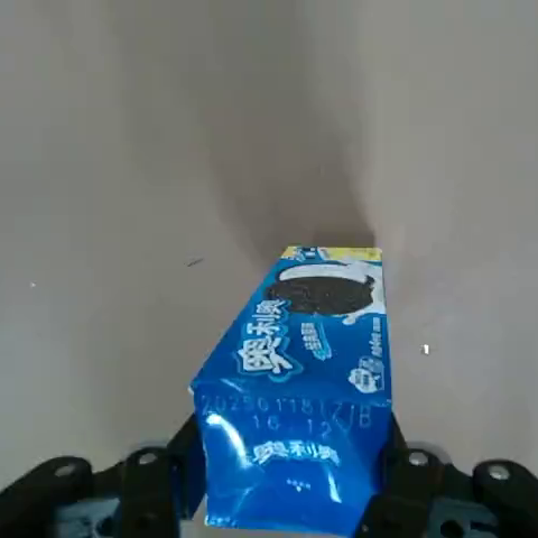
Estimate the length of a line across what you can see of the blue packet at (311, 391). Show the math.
Real size ~ 5.2 cm
Edges: (191, 391), (390, 391)
Size in the image = 390 - 191 = 199 px
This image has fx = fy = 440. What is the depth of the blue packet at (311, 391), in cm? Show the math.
Depth = focal length * real size / size in the image = 440 * 5.2 / 199 = 11.5 cm
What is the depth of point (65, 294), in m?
0.320
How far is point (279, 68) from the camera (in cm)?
25.6
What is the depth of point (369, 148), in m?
0.268
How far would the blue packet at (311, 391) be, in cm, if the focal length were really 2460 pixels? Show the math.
Depth = focal length * real size / size in the image = 2460 * 5.2 / 199 = 64.3 cm
